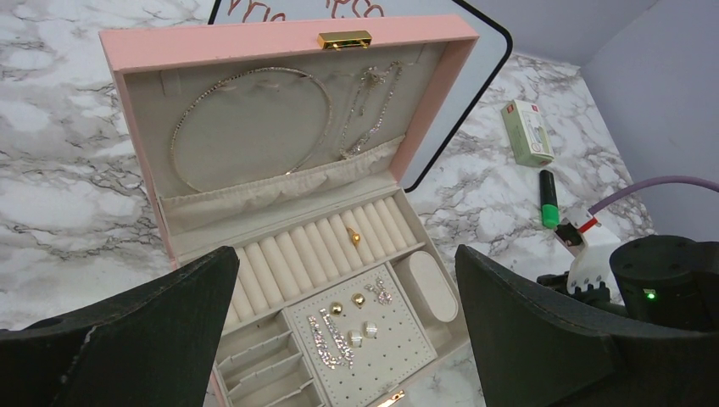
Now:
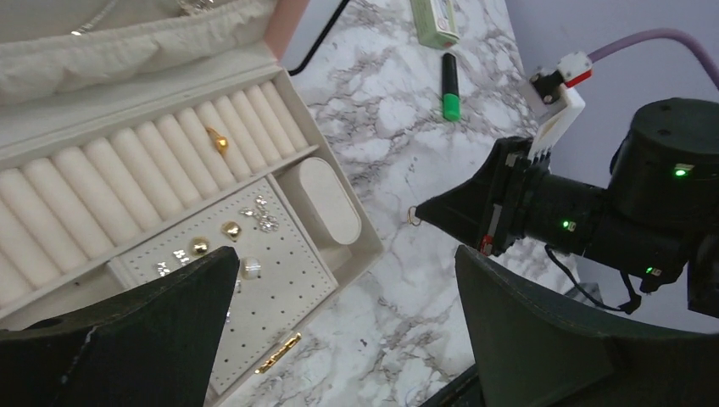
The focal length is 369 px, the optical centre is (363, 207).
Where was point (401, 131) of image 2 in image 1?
[500, 236]
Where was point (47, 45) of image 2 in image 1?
[275, 180]
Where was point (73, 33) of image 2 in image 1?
[287, 173]
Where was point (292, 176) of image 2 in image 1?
[404, 265]
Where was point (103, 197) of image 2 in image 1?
[282, 269]
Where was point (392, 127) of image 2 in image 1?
[491, 233]
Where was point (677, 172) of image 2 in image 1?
moved
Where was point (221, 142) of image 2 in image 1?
[356, 237]
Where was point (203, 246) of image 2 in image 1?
[339, 308]
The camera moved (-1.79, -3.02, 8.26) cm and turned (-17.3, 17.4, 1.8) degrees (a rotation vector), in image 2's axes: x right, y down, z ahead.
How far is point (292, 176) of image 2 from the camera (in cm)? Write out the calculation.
In image 1: (404, 265)
Lens distortion: small
Corrected for the turn = (404, 265) rotated by (17.3, -17.4, -1.8) degrees = (290, 152)
Disparity in y = 152 − 176 = -24 px
Pixels from centre = 152 − 207 = -55 px
Depth = (focal length × move down − pixels from centre × move ahead) ÷ disparity = (369 × (-3.02) − (-55) × 8.26) ÷ (-24) = (-1114.38 − (-454.3)) ÷ (-24) = -660.08 ÷ (-24) = 27.5 cm
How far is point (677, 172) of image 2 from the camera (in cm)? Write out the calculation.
In image 1: it moved, so can't triangulate
Estimated depth ≈ 20.4 cm
